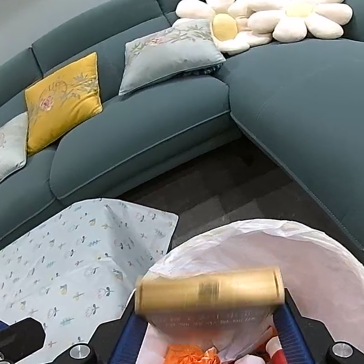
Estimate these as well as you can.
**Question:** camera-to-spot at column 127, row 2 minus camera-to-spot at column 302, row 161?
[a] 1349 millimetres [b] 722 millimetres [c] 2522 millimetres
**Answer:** [b]

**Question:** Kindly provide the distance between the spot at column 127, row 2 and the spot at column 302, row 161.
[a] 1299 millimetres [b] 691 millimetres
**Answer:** [a]

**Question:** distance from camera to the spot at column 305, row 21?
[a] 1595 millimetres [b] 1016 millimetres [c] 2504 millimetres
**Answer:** [b]

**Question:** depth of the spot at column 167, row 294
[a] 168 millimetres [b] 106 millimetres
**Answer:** [b]

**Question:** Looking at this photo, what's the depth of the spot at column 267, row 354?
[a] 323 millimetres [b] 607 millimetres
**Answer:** [a]

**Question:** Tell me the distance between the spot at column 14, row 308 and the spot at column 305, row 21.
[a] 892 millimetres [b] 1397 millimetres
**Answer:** [b]

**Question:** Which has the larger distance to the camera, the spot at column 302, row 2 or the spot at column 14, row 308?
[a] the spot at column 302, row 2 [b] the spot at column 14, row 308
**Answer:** [a]

